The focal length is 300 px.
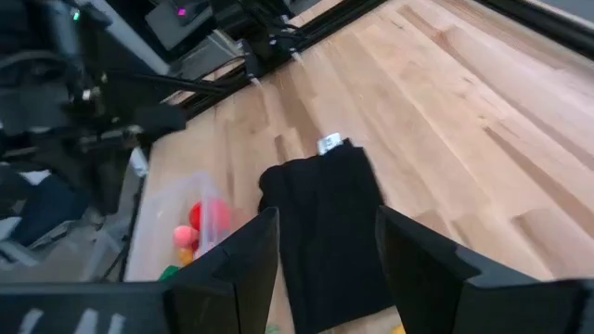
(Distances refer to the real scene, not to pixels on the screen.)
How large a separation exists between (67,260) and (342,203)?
1.920 metres

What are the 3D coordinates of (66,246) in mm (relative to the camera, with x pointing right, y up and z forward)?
(-1311, -438, 1664)

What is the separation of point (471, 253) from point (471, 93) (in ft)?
1.323

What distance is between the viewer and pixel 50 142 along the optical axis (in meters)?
0.254

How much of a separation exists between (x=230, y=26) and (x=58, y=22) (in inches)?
15.79

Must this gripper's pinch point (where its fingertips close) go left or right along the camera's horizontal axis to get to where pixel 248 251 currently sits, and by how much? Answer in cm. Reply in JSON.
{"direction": "left", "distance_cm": 2.3}

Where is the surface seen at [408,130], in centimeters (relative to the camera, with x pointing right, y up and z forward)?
(14.7, 5.1, 41.8)

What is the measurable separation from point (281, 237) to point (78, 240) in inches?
71.87

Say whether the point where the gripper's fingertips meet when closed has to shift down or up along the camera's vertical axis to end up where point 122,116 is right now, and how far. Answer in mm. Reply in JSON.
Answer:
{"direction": "up", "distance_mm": 66}

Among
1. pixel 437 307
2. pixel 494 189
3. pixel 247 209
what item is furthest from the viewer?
pixel 247 209

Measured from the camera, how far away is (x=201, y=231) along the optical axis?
0.364 m

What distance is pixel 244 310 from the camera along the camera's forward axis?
0.066 m

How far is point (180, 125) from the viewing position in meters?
0.317

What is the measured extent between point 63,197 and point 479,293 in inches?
81.59

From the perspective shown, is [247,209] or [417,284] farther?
[247,209]

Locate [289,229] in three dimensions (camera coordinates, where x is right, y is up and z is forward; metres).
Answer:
(-0.017, -0.081, 0.395)

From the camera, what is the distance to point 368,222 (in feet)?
1.165

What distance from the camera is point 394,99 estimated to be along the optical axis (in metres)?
0.464

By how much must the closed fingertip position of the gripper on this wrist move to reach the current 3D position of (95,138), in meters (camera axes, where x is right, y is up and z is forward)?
(-0.196, 0.044, 0.160)

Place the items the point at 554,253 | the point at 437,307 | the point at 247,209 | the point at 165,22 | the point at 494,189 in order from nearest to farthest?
the point at 437,307, the point at 554,253, the point at 494,189, the point at 247,209, the point at 165,22

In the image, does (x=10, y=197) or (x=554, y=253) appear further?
(x=10, y=197)

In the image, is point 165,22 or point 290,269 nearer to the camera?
point 290,269

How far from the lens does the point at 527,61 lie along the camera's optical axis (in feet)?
1.293

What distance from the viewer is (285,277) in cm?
36.0

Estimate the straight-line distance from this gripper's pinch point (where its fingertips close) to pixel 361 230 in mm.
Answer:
255

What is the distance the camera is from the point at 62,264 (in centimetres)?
164.8

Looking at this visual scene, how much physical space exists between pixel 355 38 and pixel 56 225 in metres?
1.742
